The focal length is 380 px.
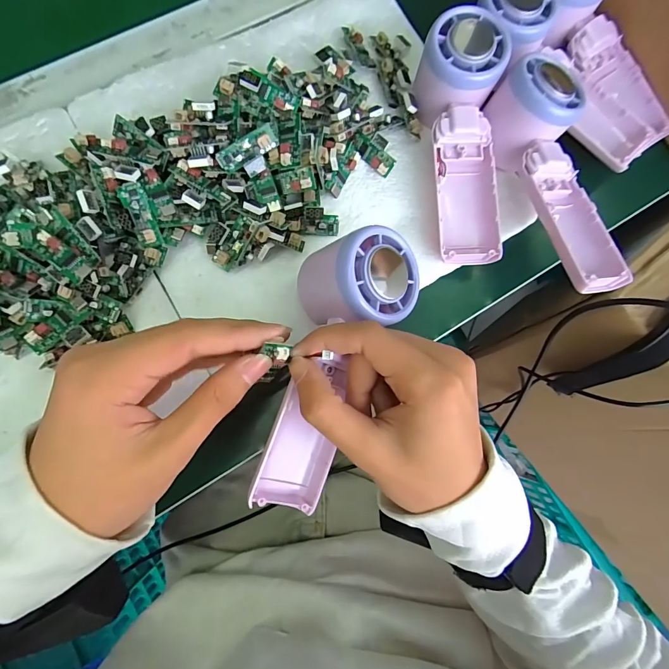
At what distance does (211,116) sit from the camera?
24.4 centimetres

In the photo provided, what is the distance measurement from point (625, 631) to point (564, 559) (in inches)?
2.88

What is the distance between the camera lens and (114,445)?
0.544 feet

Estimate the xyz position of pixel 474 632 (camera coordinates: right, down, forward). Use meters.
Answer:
(0.109, 0.232, 0.300)

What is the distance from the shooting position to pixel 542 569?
221mm

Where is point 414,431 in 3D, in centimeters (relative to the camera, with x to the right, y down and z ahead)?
(3.8, 4.6, 18.2)

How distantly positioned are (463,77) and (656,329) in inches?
9.30

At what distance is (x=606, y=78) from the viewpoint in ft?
1.014

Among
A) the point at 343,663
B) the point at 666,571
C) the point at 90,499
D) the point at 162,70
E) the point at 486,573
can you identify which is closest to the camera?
the point at 90,499

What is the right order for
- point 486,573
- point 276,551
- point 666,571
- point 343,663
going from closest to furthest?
point 486,573
point 343,663
point 276,551
point 666,571

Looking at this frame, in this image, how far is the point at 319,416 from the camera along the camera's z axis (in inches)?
7.31

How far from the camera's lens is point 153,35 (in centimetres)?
30.8

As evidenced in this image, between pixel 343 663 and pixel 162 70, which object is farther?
pixel 162 70

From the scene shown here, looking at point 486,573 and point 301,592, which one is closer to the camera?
point 486,573

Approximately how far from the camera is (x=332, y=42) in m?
0.305

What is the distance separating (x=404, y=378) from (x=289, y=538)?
10.11 inches

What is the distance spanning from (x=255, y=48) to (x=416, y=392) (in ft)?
0.985

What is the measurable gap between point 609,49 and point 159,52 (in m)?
0.357

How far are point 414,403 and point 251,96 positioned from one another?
0.230 metres

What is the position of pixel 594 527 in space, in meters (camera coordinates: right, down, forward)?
(0.363, 0.270, 0.538)

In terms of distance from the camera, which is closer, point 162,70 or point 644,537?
point 162,70

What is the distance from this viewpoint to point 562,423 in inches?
20.02

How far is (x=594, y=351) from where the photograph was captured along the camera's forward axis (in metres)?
0.349
